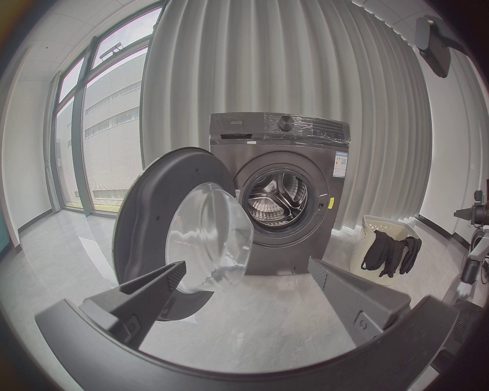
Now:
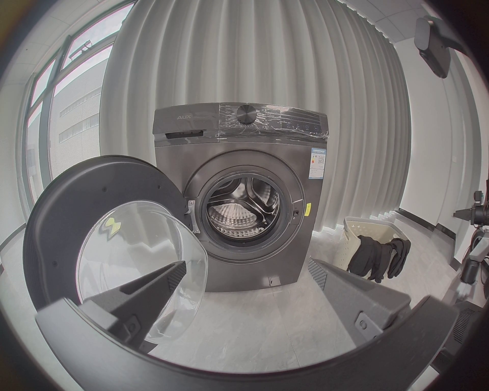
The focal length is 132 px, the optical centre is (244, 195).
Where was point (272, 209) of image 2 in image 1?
[298, 204]
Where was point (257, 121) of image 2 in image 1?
[294, 128]
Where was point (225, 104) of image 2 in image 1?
[269, 114]
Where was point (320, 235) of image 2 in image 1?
[339, 233]
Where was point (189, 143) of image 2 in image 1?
[238, 143]
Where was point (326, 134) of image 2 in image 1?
[348, 140]
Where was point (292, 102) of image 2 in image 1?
[319, 108]
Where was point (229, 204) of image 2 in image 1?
[261, 198]
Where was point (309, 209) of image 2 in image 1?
[332, 203]
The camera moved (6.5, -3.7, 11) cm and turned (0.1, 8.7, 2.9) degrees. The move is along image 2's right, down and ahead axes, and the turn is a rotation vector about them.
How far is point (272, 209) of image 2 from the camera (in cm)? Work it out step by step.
In image 1: (298, 204)
Lens distortion: small
Without the rotation = (298, 204) rotated by (-0.1, -8.7, -2.9) degrees = (276, 202)
Disparity in y = 202 - 209 = -7 px, too small to triangulate
Depth ≈ 77.3 cm
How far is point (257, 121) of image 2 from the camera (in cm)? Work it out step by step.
In image 1: (294, 128)
Lens distortion: too large to triangulate
Depth ≈ 36.1 cm
